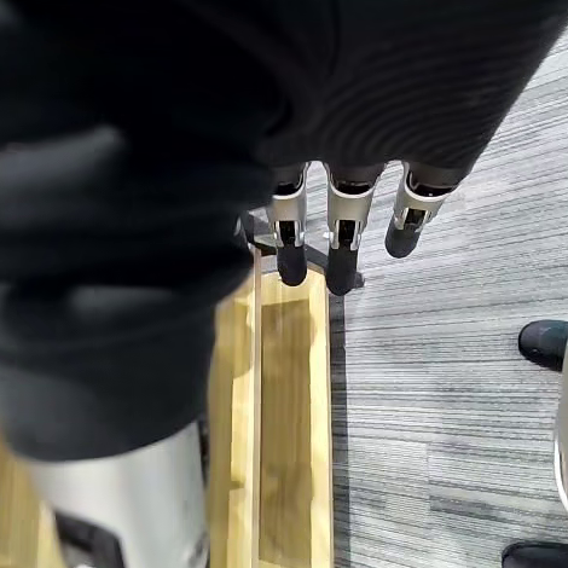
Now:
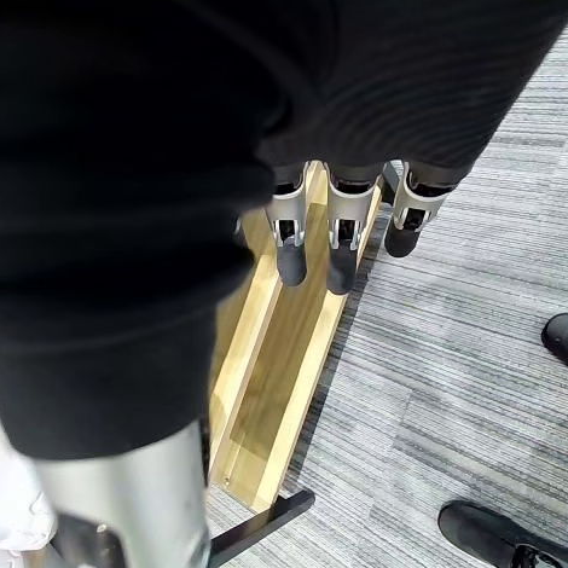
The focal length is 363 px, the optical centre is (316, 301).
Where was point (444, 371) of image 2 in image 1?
[447, 415]
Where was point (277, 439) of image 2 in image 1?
[313, 543]
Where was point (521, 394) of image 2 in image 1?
[527, 412]
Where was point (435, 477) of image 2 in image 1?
[483, 527]
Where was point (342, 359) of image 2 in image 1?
[350, 435]
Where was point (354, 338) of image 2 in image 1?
[354, 411]
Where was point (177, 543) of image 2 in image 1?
on the gripper
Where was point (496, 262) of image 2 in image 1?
[451, 296]
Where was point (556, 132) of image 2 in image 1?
hidden
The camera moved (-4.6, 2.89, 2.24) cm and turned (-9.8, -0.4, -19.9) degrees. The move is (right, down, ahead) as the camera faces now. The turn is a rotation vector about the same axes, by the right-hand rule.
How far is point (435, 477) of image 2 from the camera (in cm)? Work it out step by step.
Match in image 1: (483, 527)
Lens distortion: small
With the camera's turn undone = (483, 527) rotated by (9.8, 0.4, 19.9) degrees = (401, 488)
Shift in x = 401 - 435 = -34 px
Pixels from centre = 401 - 316 = 85 px
Depth = (focal length × move right - pixels from centre × move ahead) / shift = (363 × (-4.6) - 85 × 2.24) / (-34) = (-1669.8 - 190.4) / (-34) = -1860.2 / (-34) = 54.7 cm
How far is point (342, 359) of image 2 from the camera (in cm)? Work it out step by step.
Match in image 1: (350, 435)
Lens distortion: small
With the camera's turn undone = (350, 435) rotated by (9.8, 0.4, 19.9) degrees = (316, 373)
Shift in x = 316 - 342 = -26 px
Pixels from centre = 316 - 316 = 0 px
Depth = (focal length × move right - pixels from centre × move ahead) / shift = (363 × (-4.6) - 0 × 2.24) / (-26) = (-1669.8 - 0) / (-26) = -1669.8 / (-26) = 64.2 cm
